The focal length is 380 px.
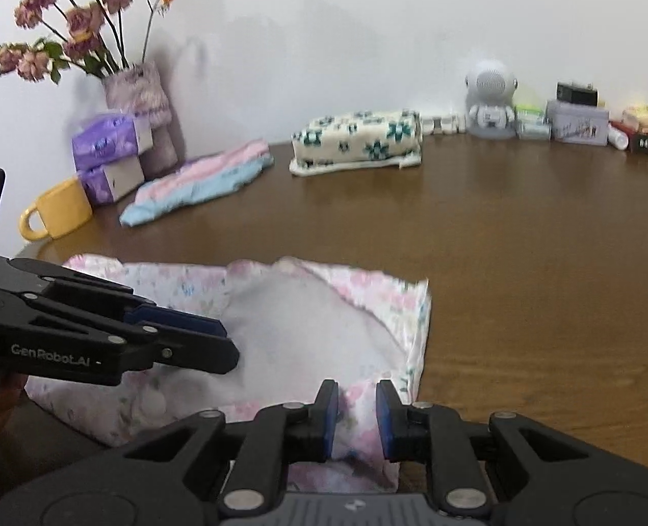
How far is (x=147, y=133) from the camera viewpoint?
2.134 ft

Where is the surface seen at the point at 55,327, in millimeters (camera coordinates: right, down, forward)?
(-109, 23, 125)

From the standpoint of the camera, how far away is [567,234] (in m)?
0.278

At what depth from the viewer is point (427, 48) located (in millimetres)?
581

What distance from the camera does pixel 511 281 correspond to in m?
0.238

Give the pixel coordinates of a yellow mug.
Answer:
[58,214]

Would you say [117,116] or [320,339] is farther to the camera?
[117,116]

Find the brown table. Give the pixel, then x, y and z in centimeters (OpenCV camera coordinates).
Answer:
(561, 283), at (16.2, 1.1, 22.5)

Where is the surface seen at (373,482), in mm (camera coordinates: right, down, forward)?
(17, 81, 123)

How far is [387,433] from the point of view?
0.322 ft

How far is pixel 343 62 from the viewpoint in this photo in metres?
0.633

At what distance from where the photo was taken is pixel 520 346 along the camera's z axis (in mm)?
188

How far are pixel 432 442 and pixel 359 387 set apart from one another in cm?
7.8

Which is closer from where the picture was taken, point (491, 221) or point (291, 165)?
point (491, 221)

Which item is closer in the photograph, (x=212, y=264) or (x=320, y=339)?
(x=320, y=339)

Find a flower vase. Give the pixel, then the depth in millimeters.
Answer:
[139,99], 649 millimeters

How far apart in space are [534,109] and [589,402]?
580 millimetres

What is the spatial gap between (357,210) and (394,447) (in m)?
0.303

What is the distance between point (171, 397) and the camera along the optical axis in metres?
0.181

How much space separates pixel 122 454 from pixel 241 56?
29.96 inches

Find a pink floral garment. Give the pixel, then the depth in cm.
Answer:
(306, 318), 20.5 cm
